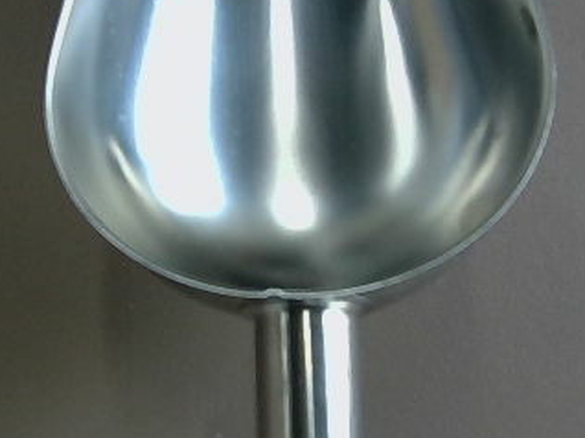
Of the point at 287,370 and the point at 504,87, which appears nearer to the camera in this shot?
the point at 287,370

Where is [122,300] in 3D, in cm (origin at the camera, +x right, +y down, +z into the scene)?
(-4.5, 2.2, 22.4)

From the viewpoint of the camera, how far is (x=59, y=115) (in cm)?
13.5

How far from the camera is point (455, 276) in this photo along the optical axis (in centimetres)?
22.7

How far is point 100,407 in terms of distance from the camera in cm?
22.2

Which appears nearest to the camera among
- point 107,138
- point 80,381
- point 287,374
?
point 287,374

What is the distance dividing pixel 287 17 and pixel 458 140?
0.120 ft

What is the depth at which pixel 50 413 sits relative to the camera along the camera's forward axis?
0.726 ft

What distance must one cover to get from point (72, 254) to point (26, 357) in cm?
2.9

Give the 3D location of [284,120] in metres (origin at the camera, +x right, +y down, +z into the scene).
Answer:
(-0.001, -0.017, 0.142)

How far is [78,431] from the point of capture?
22.1 cm

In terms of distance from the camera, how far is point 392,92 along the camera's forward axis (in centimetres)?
14.2

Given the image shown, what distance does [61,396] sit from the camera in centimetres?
22.2

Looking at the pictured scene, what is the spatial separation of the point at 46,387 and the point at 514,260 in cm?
12.7

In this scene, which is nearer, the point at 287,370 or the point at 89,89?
the point at 287,370

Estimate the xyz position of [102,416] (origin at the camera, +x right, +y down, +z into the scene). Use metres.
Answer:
(-0.050, 0.051, 0.222)

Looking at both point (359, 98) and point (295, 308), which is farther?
point (359, 98)

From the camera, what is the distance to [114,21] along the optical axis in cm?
14.3

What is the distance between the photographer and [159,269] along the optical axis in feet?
0.417

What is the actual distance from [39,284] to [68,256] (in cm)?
1.1

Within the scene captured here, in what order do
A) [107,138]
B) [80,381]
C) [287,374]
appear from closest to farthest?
[287,374] → [107,138] → [80,381]
